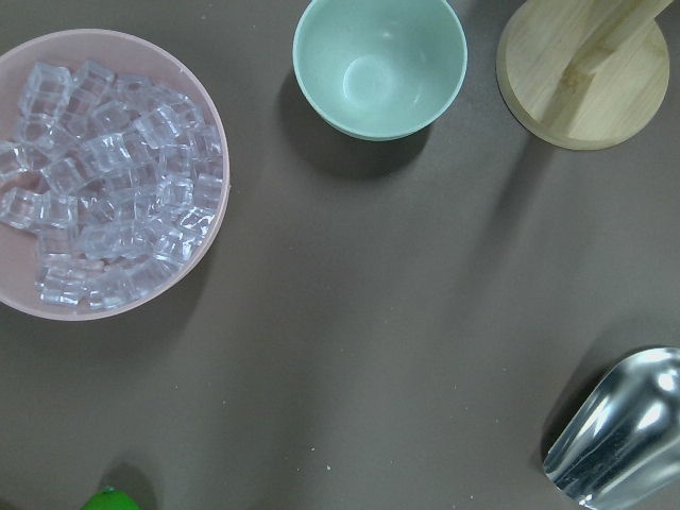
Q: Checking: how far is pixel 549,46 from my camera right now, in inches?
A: 16.9 inches
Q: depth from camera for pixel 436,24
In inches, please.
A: 15.6 inches
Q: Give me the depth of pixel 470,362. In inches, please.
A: 16.1 inches
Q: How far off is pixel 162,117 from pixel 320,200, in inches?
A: 5.5 inches
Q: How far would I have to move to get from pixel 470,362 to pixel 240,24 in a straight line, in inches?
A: 14.1 inches
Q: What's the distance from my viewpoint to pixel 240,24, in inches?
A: 17.3 inches
